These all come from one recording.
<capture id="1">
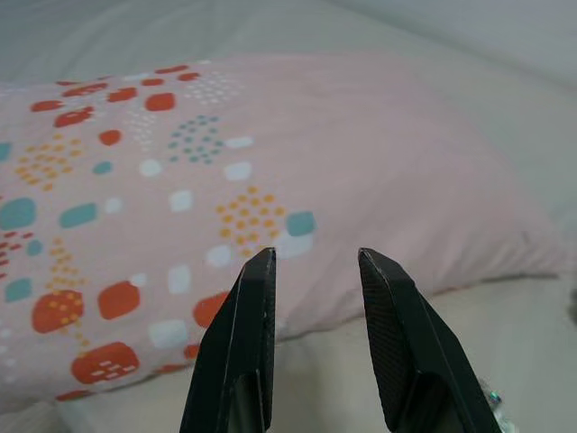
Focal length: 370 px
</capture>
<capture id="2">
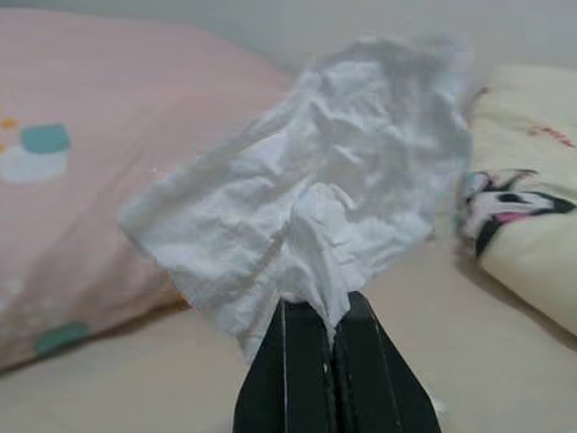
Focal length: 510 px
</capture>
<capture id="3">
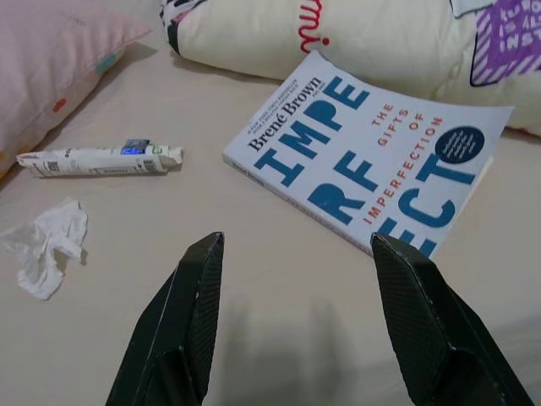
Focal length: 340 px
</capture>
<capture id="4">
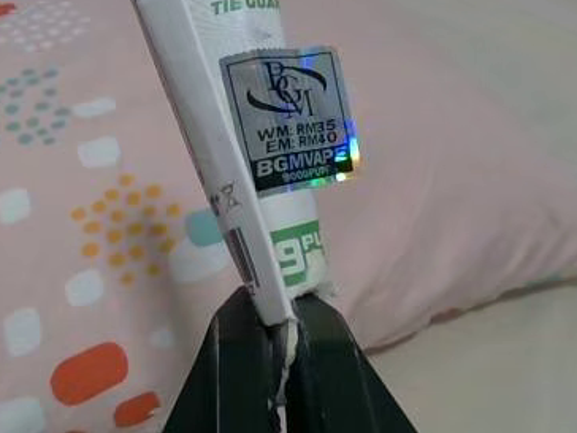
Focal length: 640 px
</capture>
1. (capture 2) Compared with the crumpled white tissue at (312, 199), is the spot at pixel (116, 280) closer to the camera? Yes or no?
No
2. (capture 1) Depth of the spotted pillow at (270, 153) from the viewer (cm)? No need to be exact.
33 cm
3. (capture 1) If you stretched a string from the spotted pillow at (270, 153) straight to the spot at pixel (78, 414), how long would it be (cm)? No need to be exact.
28 cm
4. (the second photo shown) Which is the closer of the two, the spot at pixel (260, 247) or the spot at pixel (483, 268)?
The spot at pixel (260, 247)
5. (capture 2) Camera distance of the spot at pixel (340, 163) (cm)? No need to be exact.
12 cm
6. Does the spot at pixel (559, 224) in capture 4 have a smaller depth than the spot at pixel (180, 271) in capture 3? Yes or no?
No
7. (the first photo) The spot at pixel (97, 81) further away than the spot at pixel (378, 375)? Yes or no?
Yes
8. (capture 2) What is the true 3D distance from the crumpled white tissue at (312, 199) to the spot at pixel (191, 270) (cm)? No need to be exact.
3 cm
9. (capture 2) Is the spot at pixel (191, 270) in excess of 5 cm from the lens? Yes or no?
Yes
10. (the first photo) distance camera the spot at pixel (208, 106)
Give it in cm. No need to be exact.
35 cm
